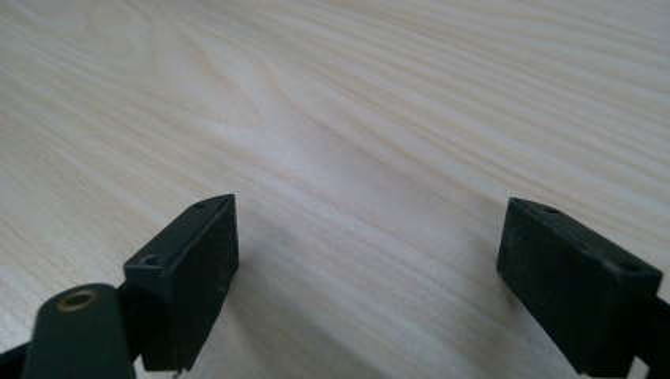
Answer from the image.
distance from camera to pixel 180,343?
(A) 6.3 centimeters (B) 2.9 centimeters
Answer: A
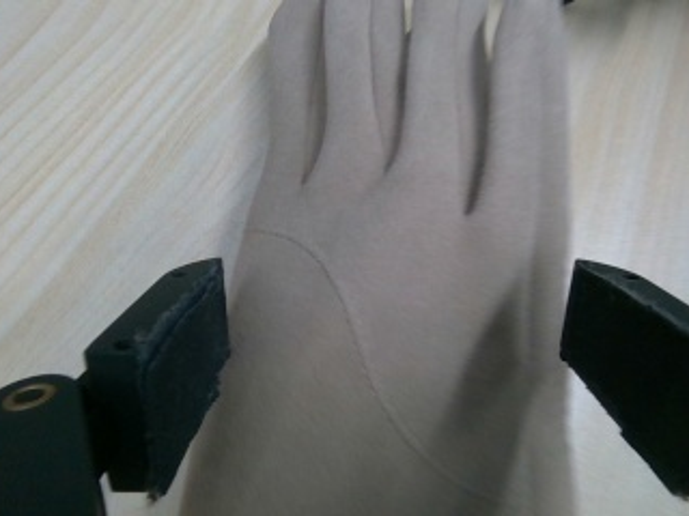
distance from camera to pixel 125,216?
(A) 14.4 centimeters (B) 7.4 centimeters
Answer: A
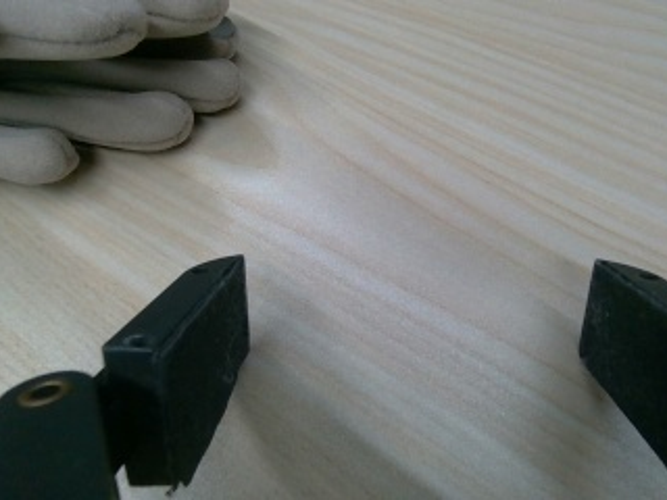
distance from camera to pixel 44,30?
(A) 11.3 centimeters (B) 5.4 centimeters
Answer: A
